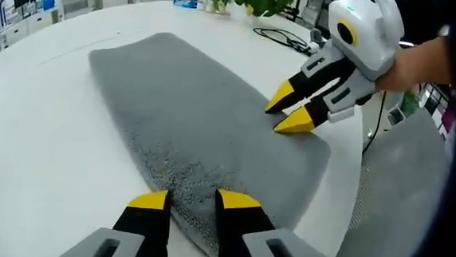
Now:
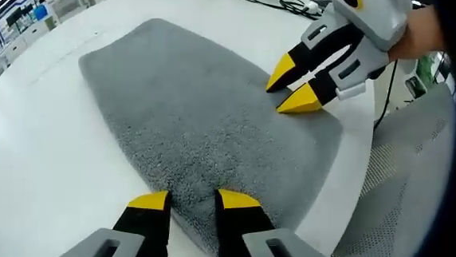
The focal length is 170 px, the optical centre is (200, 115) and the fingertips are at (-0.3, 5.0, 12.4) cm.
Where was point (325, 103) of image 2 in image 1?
[318, 125]
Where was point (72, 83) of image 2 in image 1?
[78, 76]
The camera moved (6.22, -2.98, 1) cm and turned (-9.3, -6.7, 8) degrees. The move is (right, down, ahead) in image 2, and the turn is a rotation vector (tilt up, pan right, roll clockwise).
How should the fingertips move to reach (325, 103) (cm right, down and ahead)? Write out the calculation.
Match in image 1: (318, 125)
Lens distortion: too large to triangulate
Depth ~ 13.0 cm
Right of the camera ~ 12.0 cm
Down from the camera ~ -1.2 cm
Offset = (right, down, depth) - fingertips = (12.0, -1.2, 13.0) - (-0.3, 5.0, 12.4) = (12.3, -6.2, 0.6) cm
Between the fingers? no
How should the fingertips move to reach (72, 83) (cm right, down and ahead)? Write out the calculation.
Match in image 1: (78, 76)
Lens distortion: too large to triangulate
Depth ~ 23.2 cm
Right of the camera ~ -22.4 cm
Down from the camera ~ -5.7 cm
Offset = (right, down, depth) - fingertips = (-22.4, -5.7, 23.2) - (-0.3, 5.0, 12.4) = (-22.1, -10.7, 10.8) cm
Between the fingers? no
